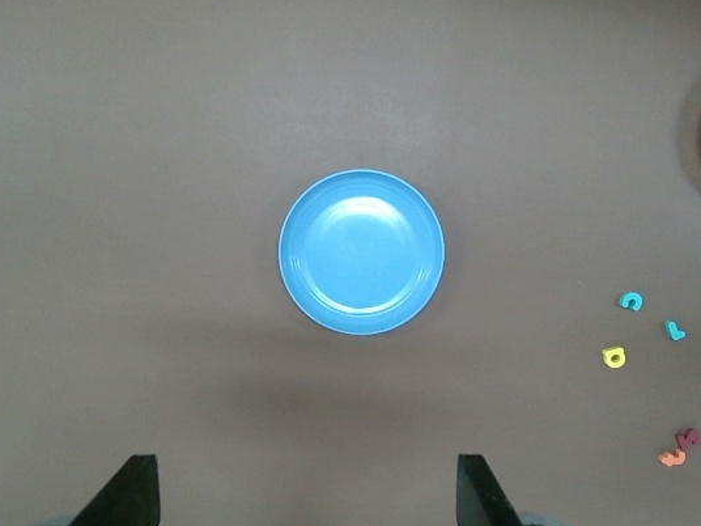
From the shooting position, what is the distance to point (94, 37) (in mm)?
598

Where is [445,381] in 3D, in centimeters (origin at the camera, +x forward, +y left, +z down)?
(64.7, -12.1, 15.1)

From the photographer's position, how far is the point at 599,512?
667 millimetres

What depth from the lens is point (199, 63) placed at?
0.603 meters

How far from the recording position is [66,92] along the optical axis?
604 mm

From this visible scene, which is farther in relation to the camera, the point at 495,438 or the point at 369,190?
the point at 495,438

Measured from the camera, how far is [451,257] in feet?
2.070

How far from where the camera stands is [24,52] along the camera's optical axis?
0.599 m

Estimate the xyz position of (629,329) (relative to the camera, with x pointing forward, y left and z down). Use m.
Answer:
(0.643, -0.354, 0.084)

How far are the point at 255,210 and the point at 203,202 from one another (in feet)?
0.213

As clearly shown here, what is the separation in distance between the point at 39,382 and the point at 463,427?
55.2 cm

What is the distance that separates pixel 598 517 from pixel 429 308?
366 mm

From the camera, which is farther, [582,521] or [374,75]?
[582,521]

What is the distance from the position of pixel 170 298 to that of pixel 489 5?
523mm

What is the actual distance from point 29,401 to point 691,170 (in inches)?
34.81

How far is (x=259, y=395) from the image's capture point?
646 millimetres

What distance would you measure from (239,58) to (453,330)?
16.57 inches

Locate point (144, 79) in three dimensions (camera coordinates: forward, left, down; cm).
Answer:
(60.4, 24.7, -22.0)

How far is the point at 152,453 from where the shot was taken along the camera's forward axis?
65.2 centimetres

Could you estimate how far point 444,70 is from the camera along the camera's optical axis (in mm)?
608

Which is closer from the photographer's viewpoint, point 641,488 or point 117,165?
point 117,165
